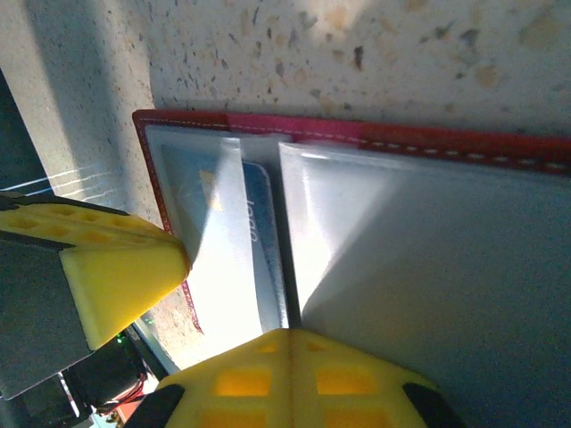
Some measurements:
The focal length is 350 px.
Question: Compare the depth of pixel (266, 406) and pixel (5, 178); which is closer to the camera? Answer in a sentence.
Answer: Between pixel (266, 406) and pixel (5, 178), the one more in the foreground is pixel (266, 406).

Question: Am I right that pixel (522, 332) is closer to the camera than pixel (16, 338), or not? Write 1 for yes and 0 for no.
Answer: 1

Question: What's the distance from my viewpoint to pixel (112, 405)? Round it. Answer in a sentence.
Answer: Measured from the camera, pixel (112, 405) is 37 centimetres away.

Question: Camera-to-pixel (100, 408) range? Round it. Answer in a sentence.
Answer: The camera is separated from pixel (100, 408) by 36 centimetres.

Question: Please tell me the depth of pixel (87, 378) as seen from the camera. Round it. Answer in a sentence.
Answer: The z-distance from the camera to pixel (87, 378) is 36 centimetres.

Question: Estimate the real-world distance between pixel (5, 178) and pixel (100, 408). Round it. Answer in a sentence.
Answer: The 3D distance between pixel (5, 178) and pixel (100, 408) comes to 38 centimetres.

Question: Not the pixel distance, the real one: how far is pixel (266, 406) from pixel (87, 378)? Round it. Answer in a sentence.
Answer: In the real scene, pixel (266, 406) and pixel (87, 378) are separated by 39 centimetres, point to point.

